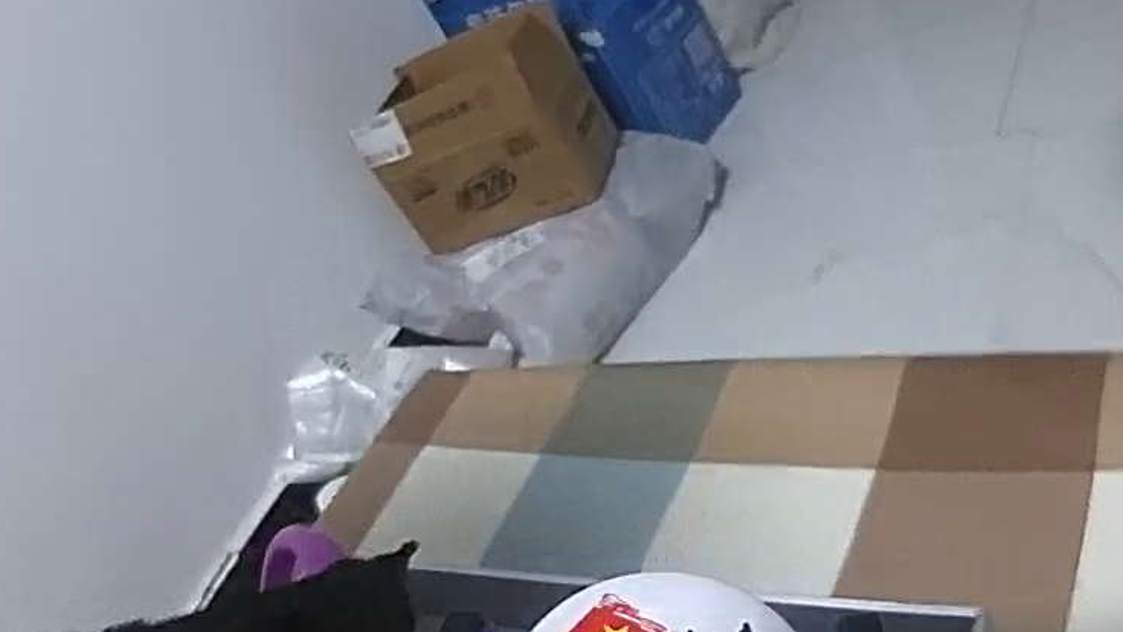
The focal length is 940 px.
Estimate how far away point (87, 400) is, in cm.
90.8
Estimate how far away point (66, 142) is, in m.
0.87
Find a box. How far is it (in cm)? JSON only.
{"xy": [492, 132], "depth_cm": 107.5}
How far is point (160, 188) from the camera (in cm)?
96.8
